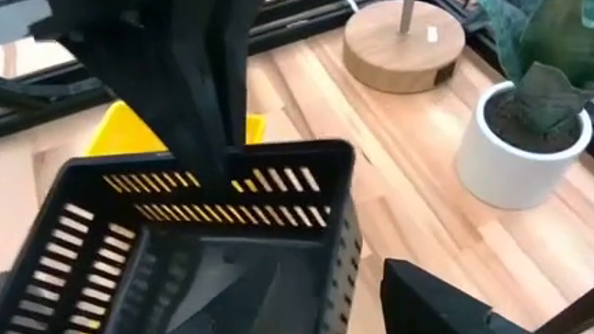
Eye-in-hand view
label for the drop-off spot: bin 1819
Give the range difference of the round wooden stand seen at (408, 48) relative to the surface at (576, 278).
Approx. 6.2 in.
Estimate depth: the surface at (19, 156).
Approx. 19.8 in.
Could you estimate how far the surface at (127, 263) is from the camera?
Approx. 8.5 in.
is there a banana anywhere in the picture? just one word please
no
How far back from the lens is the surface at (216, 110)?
Approx. 6.4 in.
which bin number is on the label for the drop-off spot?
the label says bin 1819.
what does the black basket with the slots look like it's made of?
black plastic
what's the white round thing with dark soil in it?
it's a plant pot with a leafy green plant in it.
